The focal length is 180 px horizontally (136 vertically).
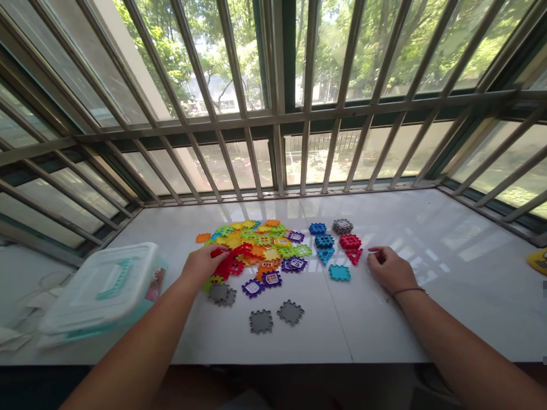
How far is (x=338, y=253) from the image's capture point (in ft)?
1.80

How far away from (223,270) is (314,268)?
30.3cm

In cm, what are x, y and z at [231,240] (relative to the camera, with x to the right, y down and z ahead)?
(-14.6, 16.5, 59.8)

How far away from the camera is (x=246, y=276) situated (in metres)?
0.50

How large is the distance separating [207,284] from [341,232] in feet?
1.55

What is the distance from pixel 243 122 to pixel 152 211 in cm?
70.5

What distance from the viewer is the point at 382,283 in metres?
0.45

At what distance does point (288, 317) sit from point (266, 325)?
0.06m

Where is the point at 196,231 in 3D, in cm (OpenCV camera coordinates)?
(-40.3, 18.6, 88.6)

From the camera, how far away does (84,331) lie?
12.01 inches

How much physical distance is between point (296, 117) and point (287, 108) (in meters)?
0.06

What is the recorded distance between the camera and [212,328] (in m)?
0.40

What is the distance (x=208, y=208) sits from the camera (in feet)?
2.88

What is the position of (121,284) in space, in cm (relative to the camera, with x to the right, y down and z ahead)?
(-35.6, 24.6, 38.6)

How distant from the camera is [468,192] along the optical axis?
76.3 centimetres

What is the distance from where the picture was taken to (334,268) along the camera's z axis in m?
0.51

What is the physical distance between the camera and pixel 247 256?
0.55 m
